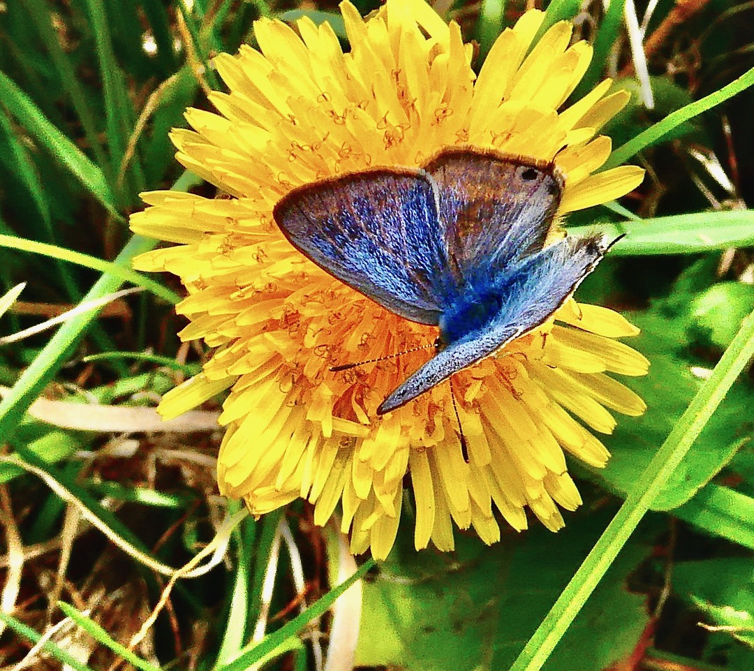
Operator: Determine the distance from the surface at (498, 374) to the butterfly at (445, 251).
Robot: Estimated: 1.2 cm.
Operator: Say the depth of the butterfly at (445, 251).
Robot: Roughly 8.2 cm.
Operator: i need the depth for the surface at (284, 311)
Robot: Estimated at 8.6 cm.
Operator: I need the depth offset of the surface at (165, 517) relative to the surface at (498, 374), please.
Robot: About 2.5 cm further away.
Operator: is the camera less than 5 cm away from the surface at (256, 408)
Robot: no
